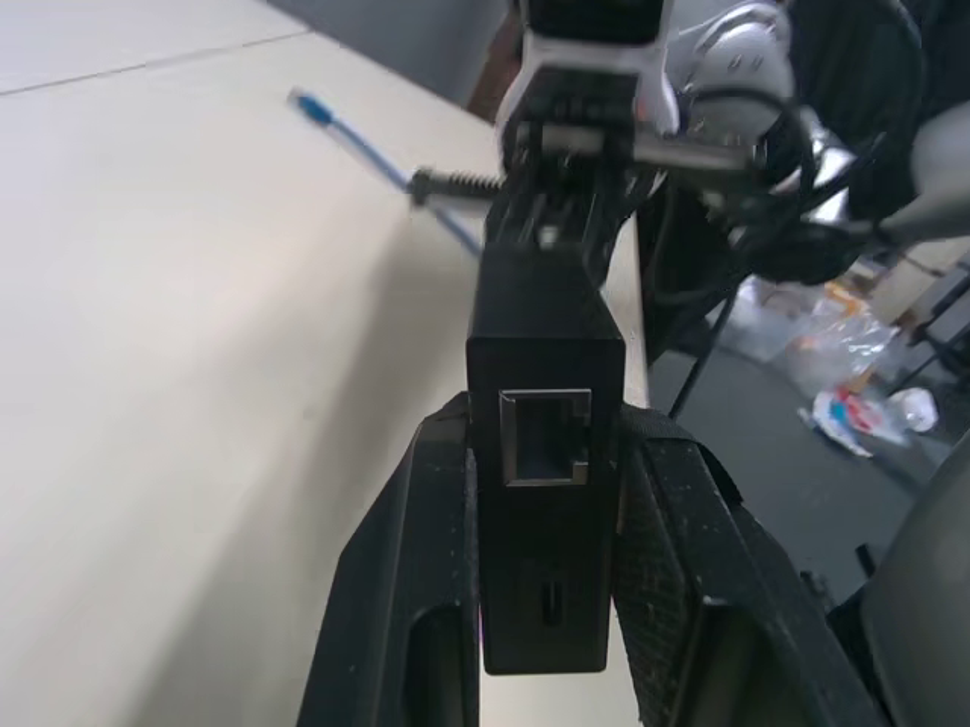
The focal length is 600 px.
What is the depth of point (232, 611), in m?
0.165
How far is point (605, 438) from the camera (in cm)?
7.9
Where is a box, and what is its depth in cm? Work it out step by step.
Pixel: (546, 365)
Endpoints: (476, 461), (614, 461)
Size in pixels = 614 - 476 = 138 px
True size ≈ 1.8 cm
Depth = focal length × true size / size in pixels = 600 × 1.8 / 138 = 7.8 cm
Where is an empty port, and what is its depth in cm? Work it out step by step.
Pixel: (546, 436)
Endpoints: (545, 390), (545, 485)
Size in pixels = 485 - 390 = 95 px
True size ≈ 1.3 cm
Depth = focal length × true size / size in pixels = 600 × 1.3 / 95 = 8.2 cm
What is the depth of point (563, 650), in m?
0.092
